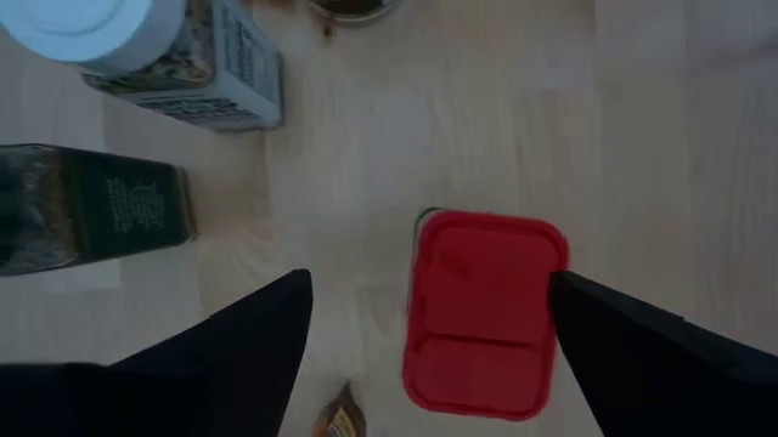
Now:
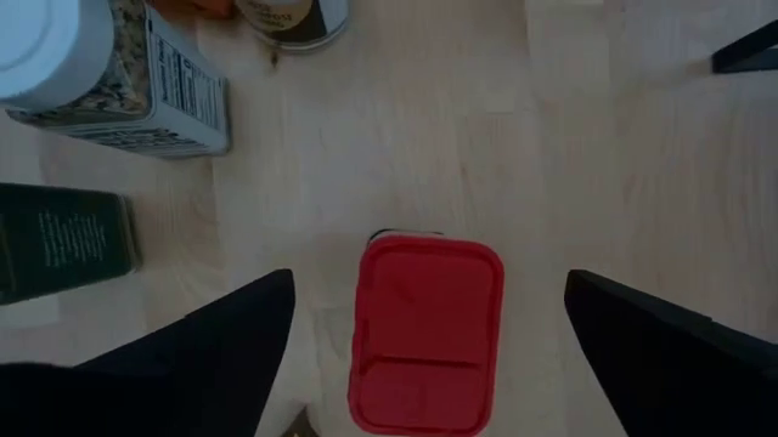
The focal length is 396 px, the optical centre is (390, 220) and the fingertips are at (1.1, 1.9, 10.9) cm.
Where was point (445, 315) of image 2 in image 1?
[505, 293]
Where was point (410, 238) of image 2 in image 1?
[470, 214]
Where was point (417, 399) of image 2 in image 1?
[472, 378]
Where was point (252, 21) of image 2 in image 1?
out of view
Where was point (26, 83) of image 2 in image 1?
[104, 46]
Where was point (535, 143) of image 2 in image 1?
[596, 122]
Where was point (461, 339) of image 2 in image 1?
[520, 318]
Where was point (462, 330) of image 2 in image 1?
[521, 310]
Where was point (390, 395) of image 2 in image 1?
[444, 372]
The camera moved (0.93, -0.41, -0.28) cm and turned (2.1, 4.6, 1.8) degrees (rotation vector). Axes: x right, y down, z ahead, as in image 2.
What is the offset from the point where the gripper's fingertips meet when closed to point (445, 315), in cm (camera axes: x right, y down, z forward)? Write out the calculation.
Match in image 1: (505, 293)
Lens distortion: small
With the camera's turn undone = (505, 293) rotated by (-2.1, -4.6, -1.8) degrees = (474, 303)
Parallax in x = 474 − 445 = 29 px
Pixels from centre = 474 − 390 = 84 px
Depth = (focal length × move right − pixels from centre × move ahead) ÷ parallax = (396 × 0.93 − 84 × (-0.28)) ÷ 29 = (368.28 − (-23.52)) ÷ 29 = 391.8 ÷ 29 = 13.5 cm
Right of the camera = (x − centre x) × depth ÷ focal length = (445 − 390) × 13.5 ÷ 396 = 1.9 cm
Down from the camera = (y − centre y) × depth ÷ focal length = (315 − 220) × 13.5 ÷ 396 = 3.2 cm
Offset = (right, down, depth) − fingertips = (1.9, 3.2, 13.5) − (1.1, 1.9, 10.9) = (0.8, 1.3, 2.6) cm
Between the fingers? no
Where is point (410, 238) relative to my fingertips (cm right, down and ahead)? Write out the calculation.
Match in image 1: (470, 214)
Lens distortion: small
With the camera's turn undone = (470, 214) rotated by (-2.1, -4.6, -1.8) degrees = (437, 227)
Parallax in x = 437 − 410 = 27 px
Pixels from centre = 437 − 390 = 47 px
Depth = (focal length × move right − pixels from centre × move ahead) ÷ parallax = (396 × 0.93 − 47 × (-0.28)) ÷ 27 = (368.28 − (-13.16)) ÷ 27 = 381.44 ÷ 27 = 14.1 cm
Right of the camera = (x − centre x) × depth ÷ focal length = (410 − 390) × 14.1 ÷ 396 = 0.7 cm
Down from the camera = (y − centre y) × depth ÷ focal length = (238 − 220) × 14.1 ÷ 396 = 0.6 cm
Offset = (right, down, depth) − fingertips = (0.7, 0.6, 14.1) − (1.1, 1.9, 10.9) = (-0.4, -1.3, 3.2) cm
Between the fingers? no
